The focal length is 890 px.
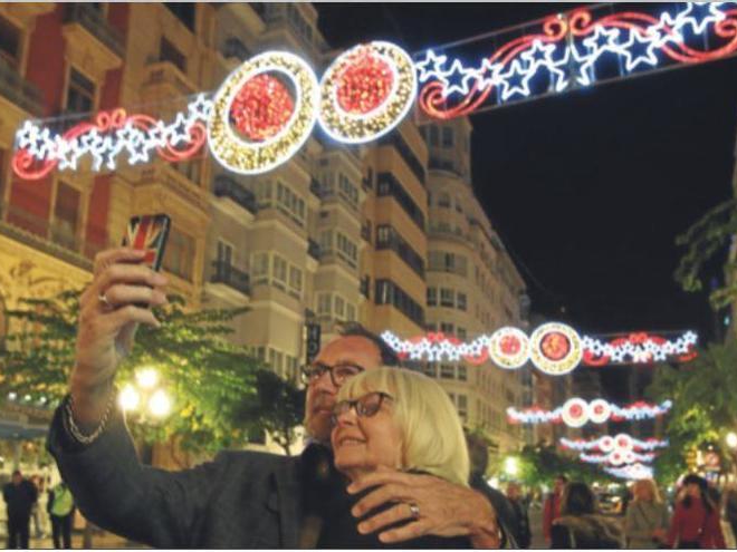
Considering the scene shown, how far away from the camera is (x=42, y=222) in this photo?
25384mm

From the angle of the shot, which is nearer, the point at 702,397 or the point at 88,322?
the point at 88,322

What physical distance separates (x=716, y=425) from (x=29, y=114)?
23.7m

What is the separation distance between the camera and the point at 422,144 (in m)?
64.6

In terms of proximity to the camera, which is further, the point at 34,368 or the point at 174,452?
the point at 174,452

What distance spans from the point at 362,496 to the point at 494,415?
7668 centimetres

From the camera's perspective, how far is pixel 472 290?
70.9 meters

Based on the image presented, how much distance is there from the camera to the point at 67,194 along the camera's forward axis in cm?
2702

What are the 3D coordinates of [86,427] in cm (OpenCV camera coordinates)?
(-62, 33, 195)

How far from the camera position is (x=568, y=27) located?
980 centimetres

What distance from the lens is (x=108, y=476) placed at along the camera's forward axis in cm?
203

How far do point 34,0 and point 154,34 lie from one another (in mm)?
6566

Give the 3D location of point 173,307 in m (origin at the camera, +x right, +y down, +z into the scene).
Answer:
(-4.41, 0.71, 20.13)

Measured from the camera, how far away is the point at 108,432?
6.54 feet

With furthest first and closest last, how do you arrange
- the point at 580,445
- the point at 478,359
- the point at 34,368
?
the point at 580,445 → the point at 478,359 → the point at 34,368

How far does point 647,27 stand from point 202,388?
13124mm

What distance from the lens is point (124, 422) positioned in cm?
210

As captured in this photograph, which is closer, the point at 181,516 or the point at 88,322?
the point at 88,322

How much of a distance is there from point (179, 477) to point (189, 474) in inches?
1.9

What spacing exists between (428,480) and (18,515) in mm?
15875

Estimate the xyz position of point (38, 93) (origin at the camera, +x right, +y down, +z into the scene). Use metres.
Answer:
(-9.53, -5.29, 25.71)

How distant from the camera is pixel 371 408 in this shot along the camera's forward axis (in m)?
2.31

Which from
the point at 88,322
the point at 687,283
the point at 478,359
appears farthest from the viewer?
the point at 478,359
